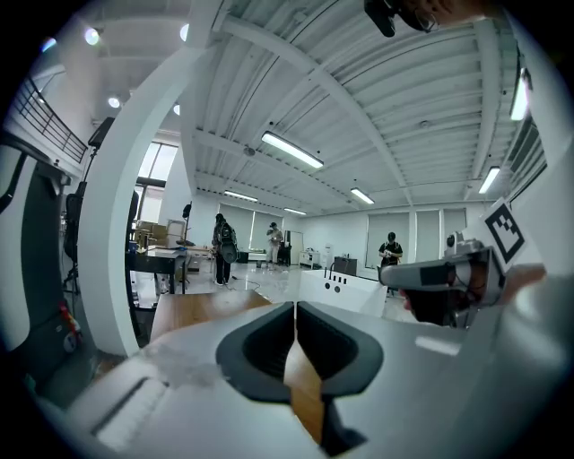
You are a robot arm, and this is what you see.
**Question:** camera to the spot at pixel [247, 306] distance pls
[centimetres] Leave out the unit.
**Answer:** 67.5

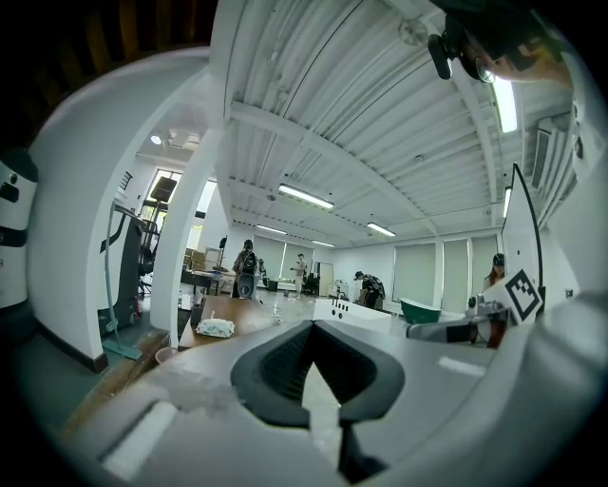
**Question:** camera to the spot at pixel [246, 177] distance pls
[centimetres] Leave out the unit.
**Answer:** 279.1

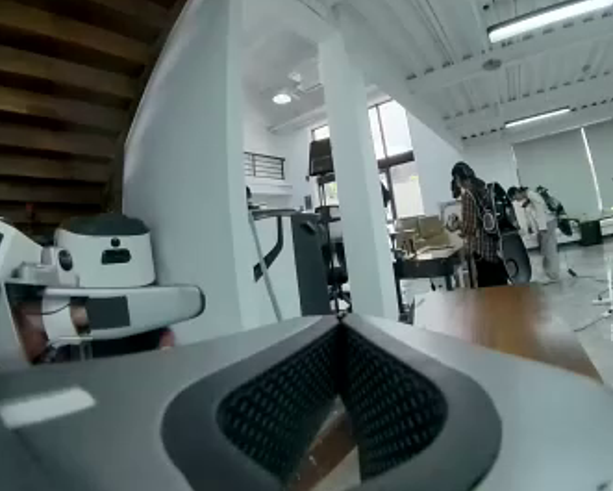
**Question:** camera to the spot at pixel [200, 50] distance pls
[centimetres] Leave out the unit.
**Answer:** 136.3

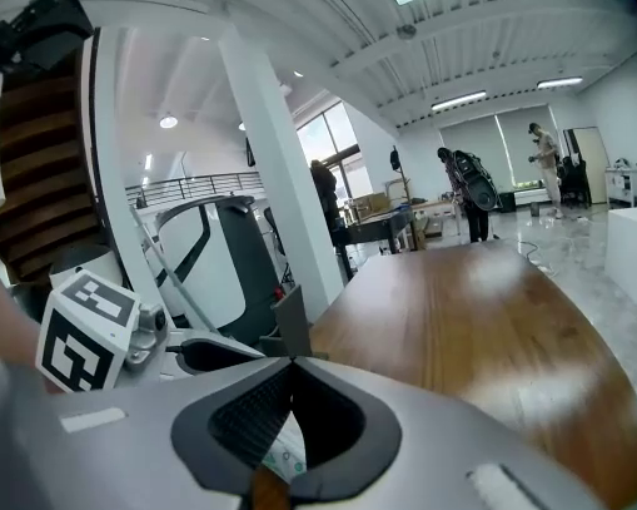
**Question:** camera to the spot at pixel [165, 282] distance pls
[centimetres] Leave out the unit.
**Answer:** 141.0

